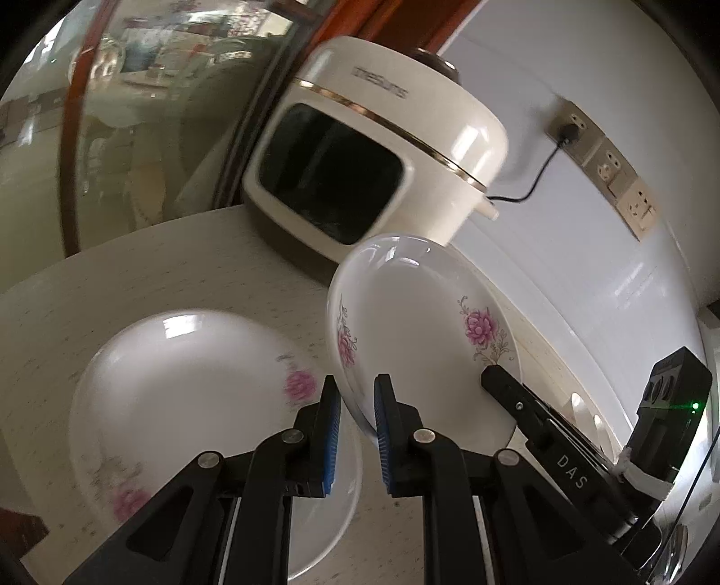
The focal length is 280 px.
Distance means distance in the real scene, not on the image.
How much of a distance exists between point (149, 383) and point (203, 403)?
0.034 meters

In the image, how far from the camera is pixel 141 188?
30.0 cm

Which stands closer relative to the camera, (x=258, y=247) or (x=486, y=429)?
(x=486, y=429)

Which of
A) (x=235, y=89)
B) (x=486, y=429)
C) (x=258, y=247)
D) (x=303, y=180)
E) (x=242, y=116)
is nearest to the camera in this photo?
(x=486, y=429)

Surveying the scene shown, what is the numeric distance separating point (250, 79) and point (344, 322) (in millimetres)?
425

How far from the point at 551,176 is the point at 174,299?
1.748 feet

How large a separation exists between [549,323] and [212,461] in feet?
1.786

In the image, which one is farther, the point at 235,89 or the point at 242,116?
the point at 242,116

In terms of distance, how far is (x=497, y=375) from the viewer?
6.40 inches

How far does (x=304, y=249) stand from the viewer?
28.3 cm

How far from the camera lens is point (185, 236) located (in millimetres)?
213

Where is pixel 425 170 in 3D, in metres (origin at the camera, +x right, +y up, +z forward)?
(0.054, 0.101, 0.187)

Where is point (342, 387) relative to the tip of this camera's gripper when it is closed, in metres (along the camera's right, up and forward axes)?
(-0.004, 0.001, -0.018)

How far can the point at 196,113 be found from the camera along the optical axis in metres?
0.288

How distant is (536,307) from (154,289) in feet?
1.798

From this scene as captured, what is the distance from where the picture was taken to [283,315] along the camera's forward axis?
8.53 inches

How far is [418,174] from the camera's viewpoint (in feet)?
0.618

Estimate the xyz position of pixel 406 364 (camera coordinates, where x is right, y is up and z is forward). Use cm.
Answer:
(3.2, -3.6, 16.5)

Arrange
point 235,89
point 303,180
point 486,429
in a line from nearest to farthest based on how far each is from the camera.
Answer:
point 486,429, point 303,180, point 235,89

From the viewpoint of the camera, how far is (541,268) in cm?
40.6

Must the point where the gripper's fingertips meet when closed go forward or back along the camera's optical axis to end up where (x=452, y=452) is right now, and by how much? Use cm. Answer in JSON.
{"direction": "back", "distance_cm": 6.4}

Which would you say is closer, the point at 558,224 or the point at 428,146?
the point at 428,146

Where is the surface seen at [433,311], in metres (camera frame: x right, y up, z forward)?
(0.056, -0.004, 0.189)

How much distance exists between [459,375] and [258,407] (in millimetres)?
133

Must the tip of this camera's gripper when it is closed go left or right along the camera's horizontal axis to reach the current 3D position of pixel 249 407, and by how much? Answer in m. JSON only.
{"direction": "left", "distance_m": 0.060}

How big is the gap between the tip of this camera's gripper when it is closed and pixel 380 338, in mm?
37

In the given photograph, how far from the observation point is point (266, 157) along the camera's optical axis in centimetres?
21.6
